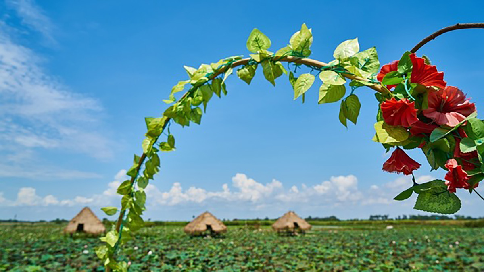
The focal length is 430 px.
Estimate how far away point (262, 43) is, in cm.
119.1
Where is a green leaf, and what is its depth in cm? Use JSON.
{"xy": [437, 199], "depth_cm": 82.8}
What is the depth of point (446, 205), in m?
0.822
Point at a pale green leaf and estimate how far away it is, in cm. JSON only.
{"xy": [389, 133], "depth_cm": 85.6}
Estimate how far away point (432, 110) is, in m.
0.841
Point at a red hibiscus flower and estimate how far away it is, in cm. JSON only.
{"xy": [448, 106], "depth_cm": 83.7}
